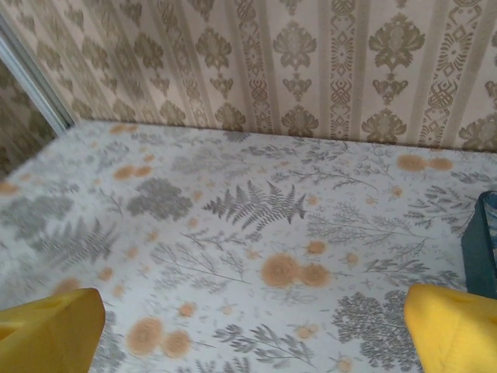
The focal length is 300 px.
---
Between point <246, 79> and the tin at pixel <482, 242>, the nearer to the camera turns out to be the tin at pixel <482, 242>.
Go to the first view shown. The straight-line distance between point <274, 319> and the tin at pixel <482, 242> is 22.1 centimeters.
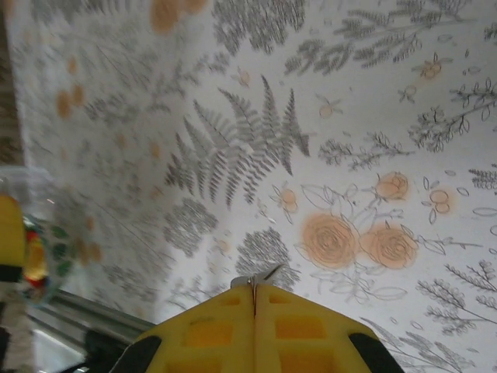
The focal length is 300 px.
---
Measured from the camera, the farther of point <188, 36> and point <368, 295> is point <188, 36>.
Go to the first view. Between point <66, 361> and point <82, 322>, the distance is 1.0 centimeters.
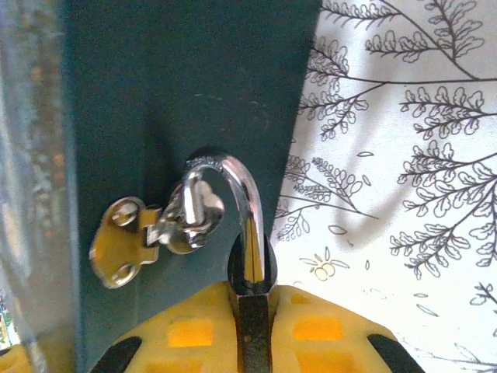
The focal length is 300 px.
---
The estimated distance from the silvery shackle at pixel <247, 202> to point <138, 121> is 2.9 centimeters.
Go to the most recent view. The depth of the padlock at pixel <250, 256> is 7.4 centimeters.
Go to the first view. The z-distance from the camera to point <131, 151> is 62.5 centimeters.
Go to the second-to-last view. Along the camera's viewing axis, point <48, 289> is 37.2 centimeters out.
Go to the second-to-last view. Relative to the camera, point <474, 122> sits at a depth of 16.2 centimeters.
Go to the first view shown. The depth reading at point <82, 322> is 8.3 centimeters.
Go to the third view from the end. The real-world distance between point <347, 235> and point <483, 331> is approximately 33.9 centimeters.
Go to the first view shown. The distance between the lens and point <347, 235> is 39.4 centimeters.
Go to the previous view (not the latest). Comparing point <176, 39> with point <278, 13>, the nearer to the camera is point <278, 13>.
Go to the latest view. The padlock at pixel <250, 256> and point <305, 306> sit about 1.9 centimeters from each other.
